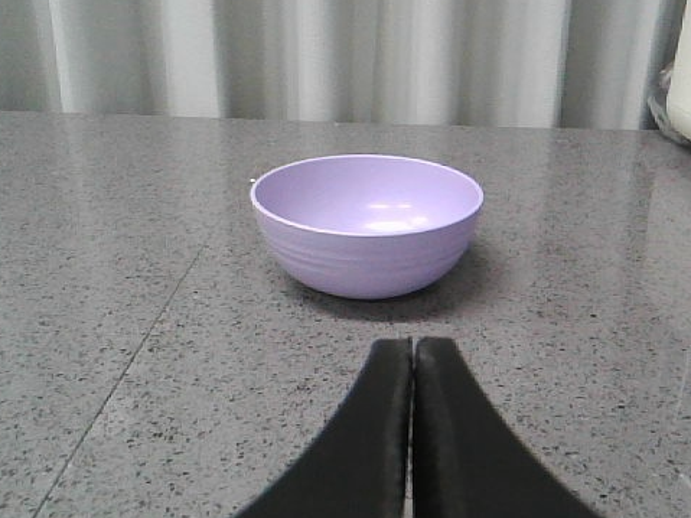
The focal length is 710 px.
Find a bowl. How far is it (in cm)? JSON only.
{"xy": [354, 202], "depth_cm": 46.9}
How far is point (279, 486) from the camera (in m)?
0.074
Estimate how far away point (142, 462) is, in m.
0.284
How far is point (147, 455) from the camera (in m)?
0.288
